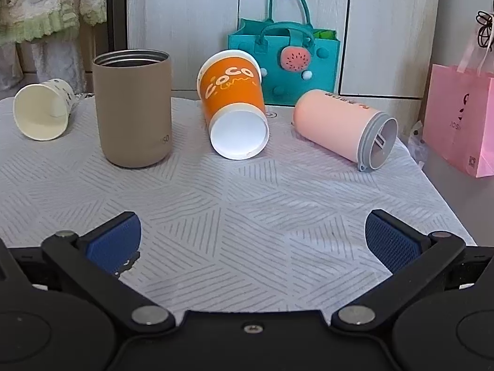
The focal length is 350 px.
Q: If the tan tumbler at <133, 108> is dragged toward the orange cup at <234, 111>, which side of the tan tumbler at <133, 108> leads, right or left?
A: right
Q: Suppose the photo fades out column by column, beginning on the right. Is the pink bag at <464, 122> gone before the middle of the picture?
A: yes
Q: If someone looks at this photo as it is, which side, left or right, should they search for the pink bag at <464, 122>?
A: right
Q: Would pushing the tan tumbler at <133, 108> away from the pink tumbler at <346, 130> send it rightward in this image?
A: no
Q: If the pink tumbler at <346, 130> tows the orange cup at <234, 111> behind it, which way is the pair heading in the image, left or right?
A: right
